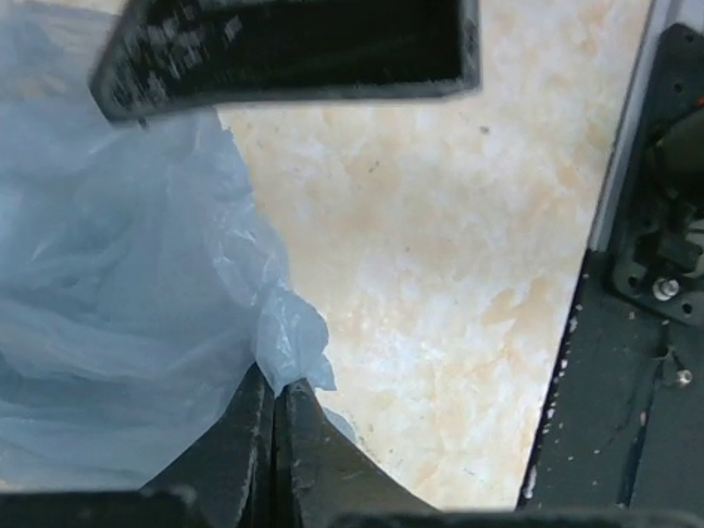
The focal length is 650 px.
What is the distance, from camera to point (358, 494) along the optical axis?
0.082 m

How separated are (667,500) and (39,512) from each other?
0.416m

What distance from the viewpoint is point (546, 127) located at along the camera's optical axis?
0.415 metres

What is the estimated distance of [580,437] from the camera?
0.372 metres

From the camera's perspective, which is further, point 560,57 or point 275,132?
point 560,57

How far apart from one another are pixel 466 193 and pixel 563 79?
0.110 m

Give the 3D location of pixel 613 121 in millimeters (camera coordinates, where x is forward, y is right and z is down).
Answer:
(436, 165, -90)

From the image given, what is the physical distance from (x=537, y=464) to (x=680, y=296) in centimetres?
14.1

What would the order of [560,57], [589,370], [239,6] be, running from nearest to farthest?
1. [239,6]
2. [589,370]
3. [560,57]

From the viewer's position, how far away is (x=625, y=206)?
414 millimetres

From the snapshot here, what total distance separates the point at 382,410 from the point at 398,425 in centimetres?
1.2

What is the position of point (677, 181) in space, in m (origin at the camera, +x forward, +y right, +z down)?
(0.411, 0.193, -0.049)

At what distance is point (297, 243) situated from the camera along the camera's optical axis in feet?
1.110

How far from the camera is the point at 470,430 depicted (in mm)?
351

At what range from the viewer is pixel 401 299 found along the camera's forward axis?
353 mm

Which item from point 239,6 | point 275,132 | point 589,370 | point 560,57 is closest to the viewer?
point 239,6

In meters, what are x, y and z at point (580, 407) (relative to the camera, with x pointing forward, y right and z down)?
(0.376, 0.128, 0.082)

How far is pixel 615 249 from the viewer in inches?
15.95

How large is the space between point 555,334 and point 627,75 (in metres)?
0.187

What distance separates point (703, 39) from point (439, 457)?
0.340m

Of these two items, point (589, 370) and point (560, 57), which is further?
point (560, 57)

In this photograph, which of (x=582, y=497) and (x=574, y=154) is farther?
(x=574, y=154)

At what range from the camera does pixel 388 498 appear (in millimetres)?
81
